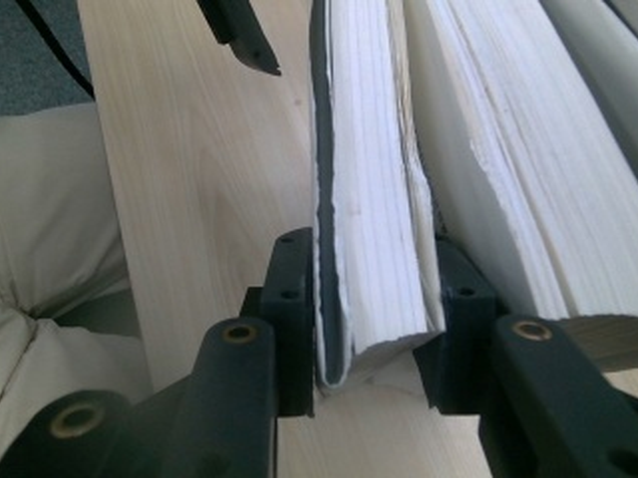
**Question:** What is the distance between the camera and the spot at pixel (90,184)? A rough figure will do. Spell it out.
**Answer:** Sixteen inches.

**Question:** Is the spot at pixel (597,271) less than 2 inches out from the lens?
**Answer:** No.

**Question:** Please give distance of the spot at pixel (134,54) from the spot at pixel (246,38). A rough figure will do. Spell it out.
**Answer:** Ten inches.

**Question:** Estimate how far from the lens the spot at pixel (246,38) is. A rough figure will do. Spell it out.
**Answer:** Six inches.

**Question:** distance camera the spot at pixel (180,263)
A rough figure will do. Spell it out.
**Answer:** Eleven inches.

**Question:** What depth would a depth sensor at the camera report for the spot at pixel (134,54)? A rough figure will do. Spell it out.
**Answer:** Fourteen inches.

